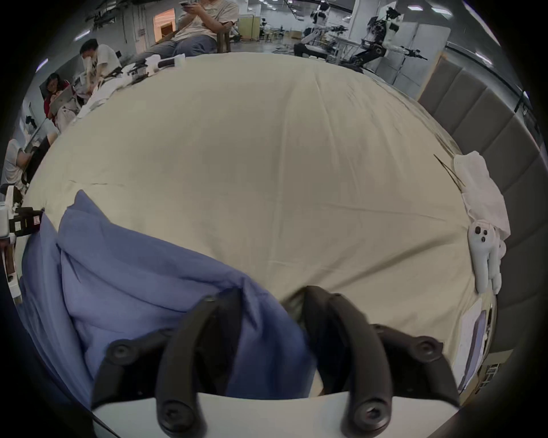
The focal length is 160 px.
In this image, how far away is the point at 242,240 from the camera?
0.361ft

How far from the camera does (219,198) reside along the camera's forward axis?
12.1cm

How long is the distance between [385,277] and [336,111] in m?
0.233

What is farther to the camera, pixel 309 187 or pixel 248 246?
pixel 309 187

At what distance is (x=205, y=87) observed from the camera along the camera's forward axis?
21.4 cm

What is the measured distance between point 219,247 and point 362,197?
0.131 metres

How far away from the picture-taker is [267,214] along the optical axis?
120 mm

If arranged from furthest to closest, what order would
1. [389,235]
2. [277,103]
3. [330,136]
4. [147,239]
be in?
[277,103]
[330,136]
[389,235]
[147,239]

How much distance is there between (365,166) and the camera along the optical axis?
0.155m

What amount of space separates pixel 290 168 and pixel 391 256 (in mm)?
119

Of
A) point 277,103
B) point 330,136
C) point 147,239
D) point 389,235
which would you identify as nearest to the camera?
point 147,239

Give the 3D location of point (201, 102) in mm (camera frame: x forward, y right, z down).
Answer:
(185, -108, -174)

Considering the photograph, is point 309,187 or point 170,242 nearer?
point 170,242

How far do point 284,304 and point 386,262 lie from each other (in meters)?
0.092

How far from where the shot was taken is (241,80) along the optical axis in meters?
0.233

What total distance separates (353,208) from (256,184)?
85 millimetres

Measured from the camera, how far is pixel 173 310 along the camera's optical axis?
9.3 cm

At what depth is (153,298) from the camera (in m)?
0.093

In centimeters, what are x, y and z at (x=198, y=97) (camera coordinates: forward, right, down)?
(19.4, -12.2, -19.7)

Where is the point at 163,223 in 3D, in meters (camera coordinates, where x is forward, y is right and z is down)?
(0.108, -0.086, 0.003)

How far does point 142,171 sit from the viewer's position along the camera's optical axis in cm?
12.6

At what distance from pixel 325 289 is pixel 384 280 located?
0.179 feet

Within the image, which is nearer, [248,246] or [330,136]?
[248,246]
